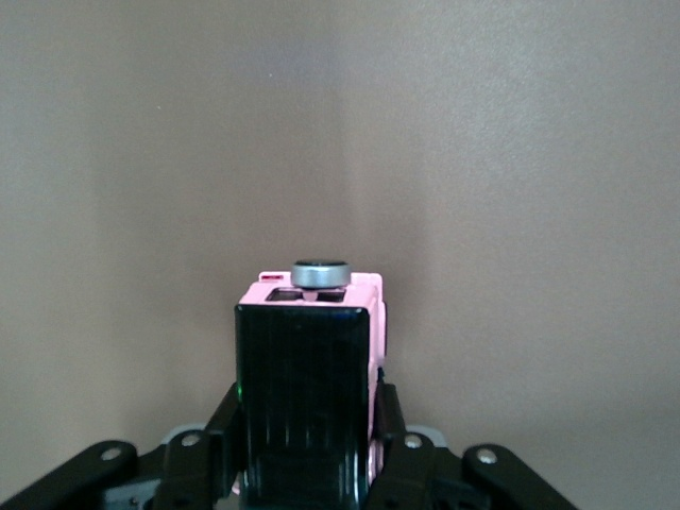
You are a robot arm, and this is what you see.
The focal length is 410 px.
The pink jeep toy at <308, 383> has a depth from the camera of 13 cm.
In this photo, of point <385, 407> and point <155, 44>, the more distant one is point <155, 44>.
Relative to the camera, point <633, 122> sits at a depth of 15 cm.
